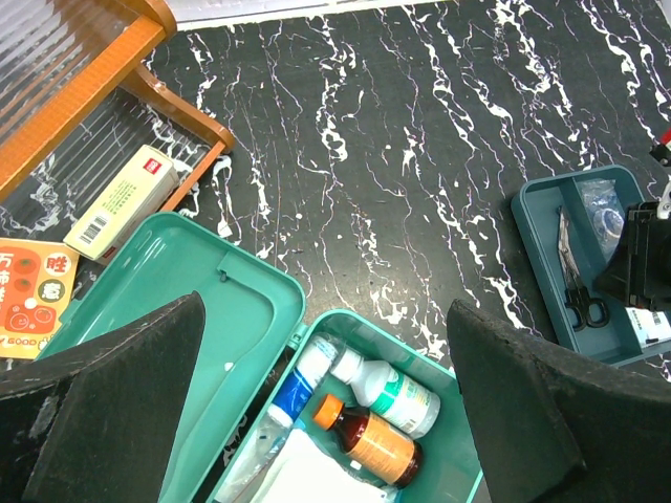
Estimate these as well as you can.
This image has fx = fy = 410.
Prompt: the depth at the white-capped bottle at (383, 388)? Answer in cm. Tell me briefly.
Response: It's about 36.3cm away.

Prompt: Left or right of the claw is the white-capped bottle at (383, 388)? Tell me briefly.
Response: Right, that's it.

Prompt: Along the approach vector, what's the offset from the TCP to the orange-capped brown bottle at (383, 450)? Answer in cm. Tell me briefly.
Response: 1.6cm ahead.

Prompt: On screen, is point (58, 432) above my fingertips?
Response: No.

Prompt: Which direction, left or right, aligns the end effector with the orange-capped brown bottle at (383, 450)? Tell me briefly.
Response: That's right.

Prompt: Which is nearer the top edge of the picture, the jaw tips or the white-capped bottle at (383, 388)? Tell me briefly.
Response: The jaw tips are closer to the top edge than the white-capped bottle at (383, 388).

